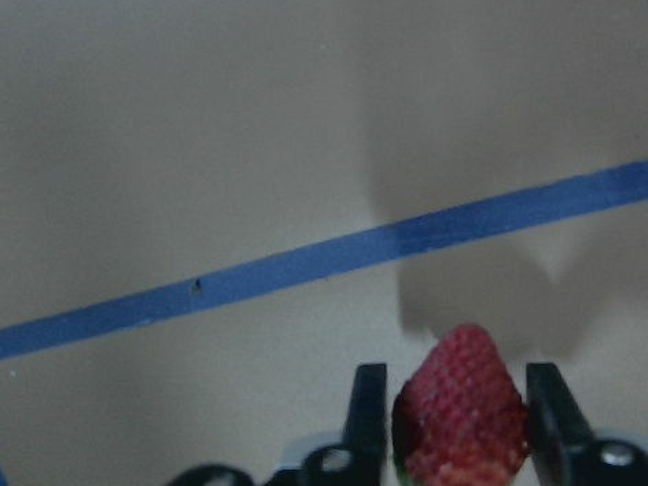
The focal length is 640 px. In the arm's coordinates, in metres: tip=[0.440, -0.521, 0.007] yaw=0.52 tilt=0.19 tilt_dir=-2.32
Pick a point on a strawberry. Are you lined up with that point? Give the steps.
Strawberry: pixel (459, 412)
Where the gripper would land: (456, 403)
Gap right in the image ≈ 0.003 m
Gap up in the image ≈ 0.011 m
Image right, in the arm's axes = (cos(yaw), sin(yaw)) = (cos(0.52), sin(0.52)) = (0.868, 0.497)
Image up, in the arm's axes = (-sin(yaw), cos(yaw)) = (-0.497, 0.868)
Move = gap right × image right + gap up × image up = 0.003 × (0.868, 0.497) + 0.011 × (-0.497, 0.868) = (-0.003, 0.011) m
Target = tip + move = (0.440, -0.521) + (-0.003, 0.011) = (0.437, -0.510) m
Distance to move = √((-0.003)² + 0.011²) = 0.011 m
Lined up (within 0.02 m)? 0.011 < 0.02, so yes
